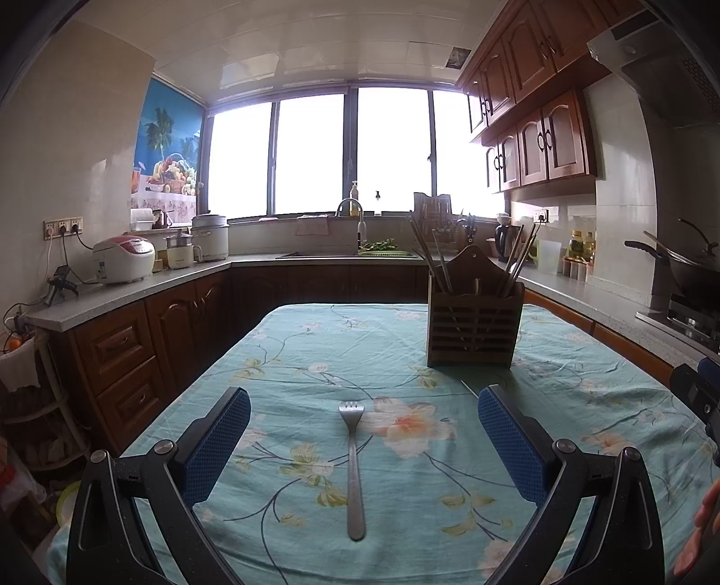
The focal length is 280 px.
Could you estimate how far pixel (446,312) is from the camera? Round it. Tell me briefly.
Pixel (446,312) has a depth from the camera of 40 centimeters.
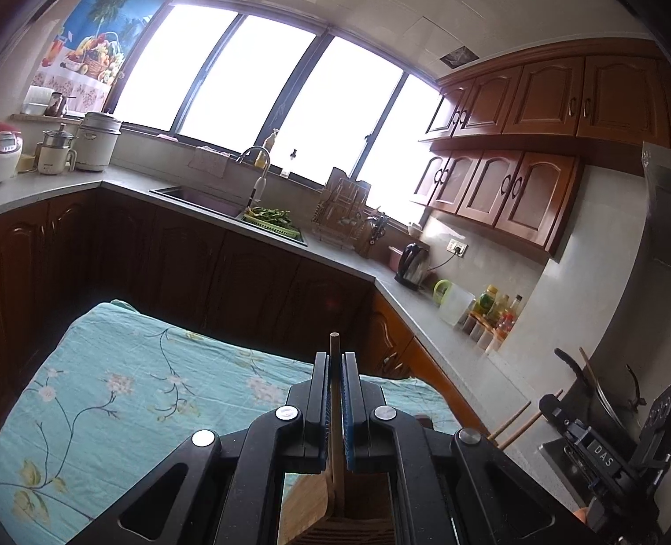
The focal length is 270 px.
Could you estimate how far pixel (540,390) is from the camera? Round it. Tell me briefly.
Pixel (540,390) has a depth from the camera of 65 centimeters.
